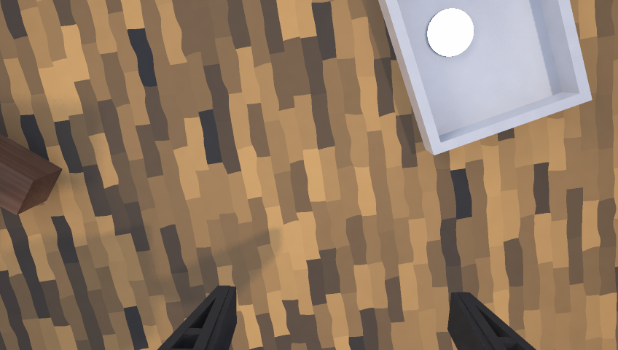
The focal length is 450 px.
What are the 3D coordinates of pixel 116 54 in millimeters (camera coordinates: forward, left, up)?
(258, 110, 69)

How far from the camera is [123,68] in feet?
0.851

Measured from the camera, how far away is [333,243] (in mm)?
282

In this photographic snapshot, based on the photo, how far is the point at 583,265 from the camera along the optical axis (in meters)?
0.283

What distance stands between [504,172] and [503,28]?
0.272ft

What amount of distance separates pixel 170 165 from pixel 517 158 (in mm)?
208

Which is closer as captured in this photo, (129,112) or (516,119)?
(516,119)

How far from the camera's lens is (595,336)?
0.964ft

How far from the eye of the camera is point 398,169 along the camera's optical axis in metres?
0.271

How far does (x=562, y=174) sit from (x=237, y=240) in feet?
0.661

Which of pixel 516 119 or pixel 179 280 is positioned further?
pixel 179 280

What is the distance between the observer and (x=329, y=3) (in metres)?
0.250

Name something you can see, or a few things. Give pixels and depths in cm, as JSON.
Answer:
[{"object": "tray", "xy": [494, 70], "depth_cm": 25.3}, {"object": "coin", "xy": [450, 32], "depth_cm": 24.7}]

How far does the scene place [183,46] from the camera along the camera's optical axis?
0.841 feet

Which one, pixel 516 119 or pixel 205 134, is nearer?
pixel 516 119

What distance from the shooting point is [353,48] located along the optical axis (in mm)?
255

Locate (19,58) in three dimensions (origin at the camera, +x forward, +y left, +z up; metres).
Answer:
(0.259, 0.167, 0.067)
